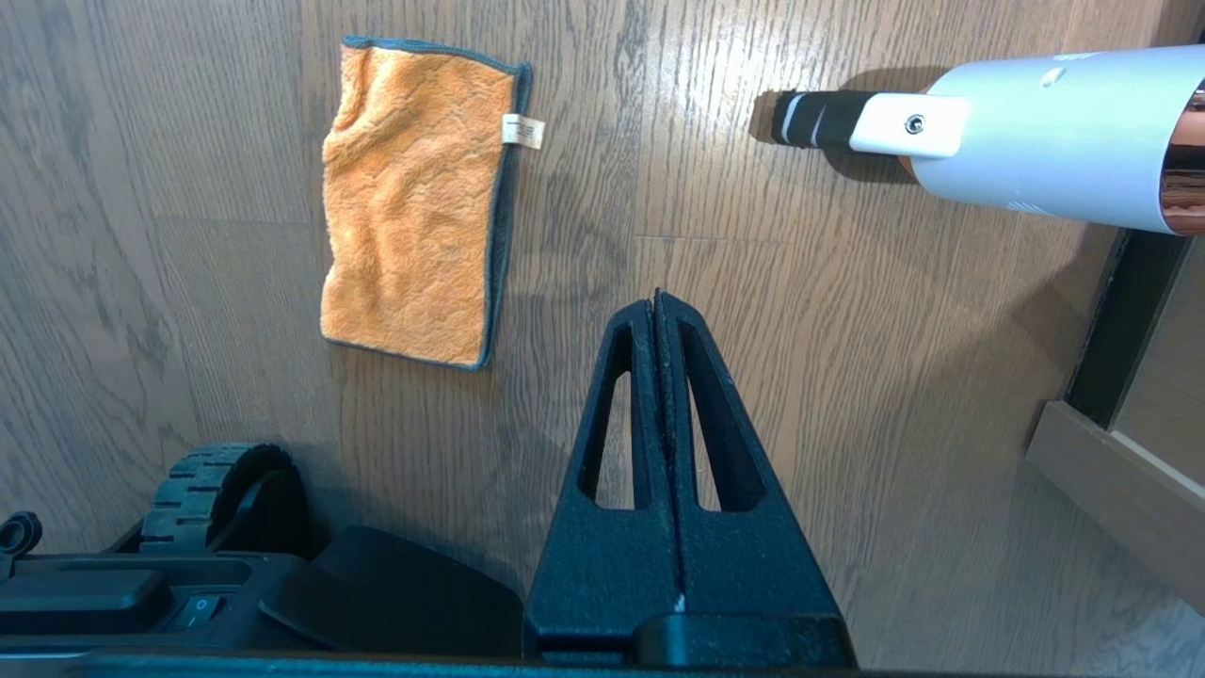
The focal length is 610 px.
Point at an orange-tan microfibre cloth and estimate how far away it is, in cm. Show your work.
Location: (416, 156)
Edges: (395, 353), (435, 45)
Size in the image = √((435 - 395)² + (353 - 45)²) = 311 px
Real size ≈ 23.5 cm
Depth = focal length · real size / size in the image = 610 · 23.5 / 311 = 46.1 cm
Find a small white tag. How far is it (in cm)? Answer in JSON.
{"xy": [521, 128], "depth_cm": 43.5}
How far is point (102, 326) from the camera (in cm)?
51.0
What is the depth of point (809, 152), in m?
0.447
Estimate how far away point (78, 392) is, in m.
0.533
